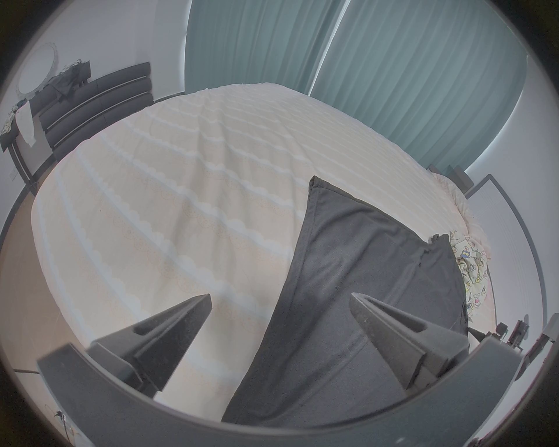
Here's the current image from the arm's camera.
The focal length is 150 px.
Prompt: Tell me: point x=234, y=143 or point x=194, y=213, which is nearer the camera?
Response: The nearer one is point x=194, y=213.

Prompt: Tell me: point x=383, y=139 or point x=246, y=104, which is nearer the camera?
Response: The nearer one is point x=246, y=104.

Prompt: Tell me: point x=347, y=296 or point x=289, y=95, which is nearer the camera?
Response: The nearer one is point x=347, y=296.

